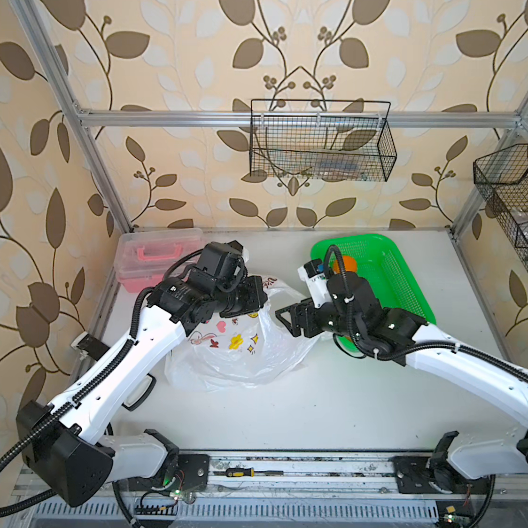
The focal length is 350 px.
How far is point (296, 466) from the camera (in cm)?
75.9
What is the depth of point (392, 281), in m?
1.05
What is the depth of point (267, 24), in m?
0.79
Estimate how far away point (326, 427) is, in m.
0.81
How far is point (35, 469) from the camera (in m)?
0.43
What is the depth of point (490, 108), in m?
0.93
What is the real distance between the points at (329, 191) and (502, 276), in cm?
57.5
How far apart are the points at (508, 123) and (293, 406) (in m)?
0.94
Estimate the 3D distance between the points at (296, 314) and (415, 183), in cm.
71.8
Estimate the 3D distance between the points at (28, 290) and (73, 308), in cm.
18.7
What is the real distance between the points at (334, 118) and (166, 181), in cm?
55.6
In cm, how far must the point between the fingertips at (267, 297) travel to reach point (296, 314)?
10.4
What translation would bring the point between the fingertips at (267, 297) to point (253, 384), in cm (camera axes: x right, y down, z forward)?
-3.0, 20.0, 2.7
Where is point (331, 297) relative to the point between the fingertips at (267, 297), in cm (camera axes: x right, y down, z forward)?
10.9, -1.7, -17.7
